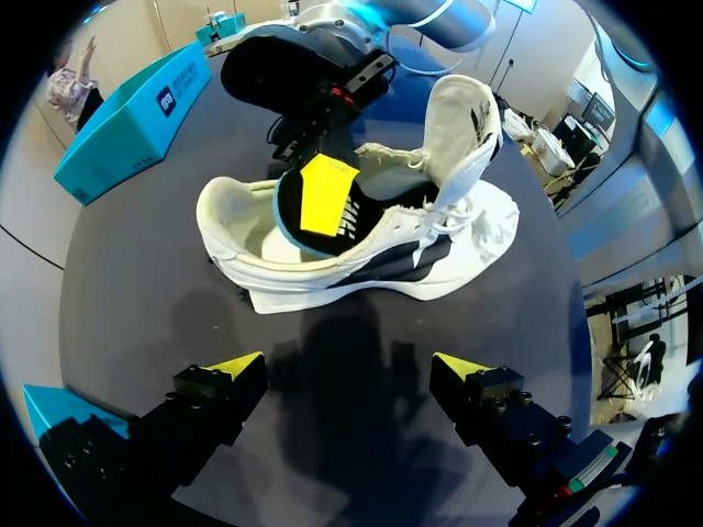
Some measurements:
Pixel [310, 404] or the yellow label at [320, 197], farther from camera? Pixel [310, 404], I'd say.
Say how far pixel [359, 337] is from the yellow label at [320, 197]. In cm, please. I get 13.2 cm.
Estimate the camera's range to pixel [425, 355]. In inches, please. It's roughly 7.7 in from the lens.
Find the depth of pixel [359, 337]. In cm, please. Approximately 19.9 cm.
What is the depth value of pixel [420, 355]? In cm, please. I'd estimate 19.5 cm.
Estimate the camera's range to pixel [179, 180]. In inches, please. About 10.0 in.
